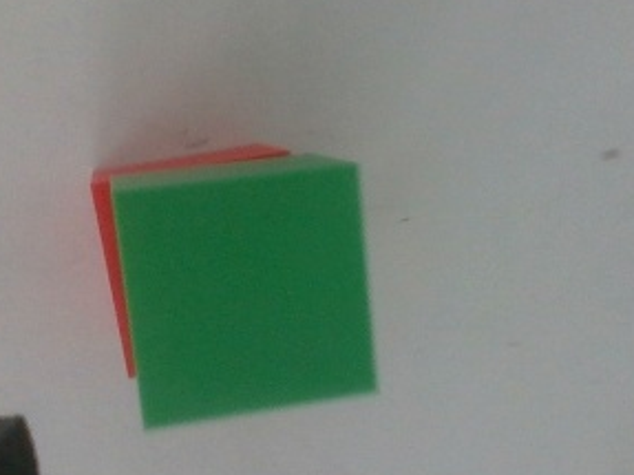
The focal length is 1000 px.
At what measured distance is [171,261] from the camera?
17.7cm

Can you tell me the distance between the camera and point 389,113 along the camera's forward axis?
0.302 meters

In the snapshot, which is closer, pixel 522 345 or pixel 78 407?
pixel 78 407

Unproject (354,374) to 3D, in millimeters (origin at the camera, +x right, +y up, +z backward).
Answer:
(7, -26, -191)

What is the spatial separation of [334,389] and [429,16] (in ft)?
0.496

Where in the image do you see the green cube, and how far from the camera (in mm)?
[248, 288], 182 mm

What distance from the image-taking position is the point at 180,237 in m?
0.177

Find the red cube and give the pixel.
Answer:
[111,257]

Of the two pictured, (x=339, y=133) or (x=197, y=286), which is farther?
(x=339, y=133)

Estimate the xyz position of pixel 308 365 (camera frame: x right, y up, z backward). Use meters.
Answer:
(-0.002, -0.024, -0.188)

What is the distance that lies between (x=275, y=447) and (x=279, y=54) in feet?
0.385

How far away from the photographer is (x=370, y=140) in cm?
30.1

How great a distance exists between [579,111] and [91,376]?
170 mm

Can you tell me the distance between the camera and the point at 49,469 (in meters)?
0.285

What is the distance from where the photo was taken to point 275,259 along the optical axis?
183 millimetres

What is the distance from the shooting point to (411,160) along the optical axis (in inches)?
11.99

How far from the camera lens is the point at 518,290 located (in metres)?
0.316

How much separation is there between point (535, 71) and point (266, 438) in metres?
0.140

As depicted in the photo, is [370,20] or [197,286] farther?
[370,20]
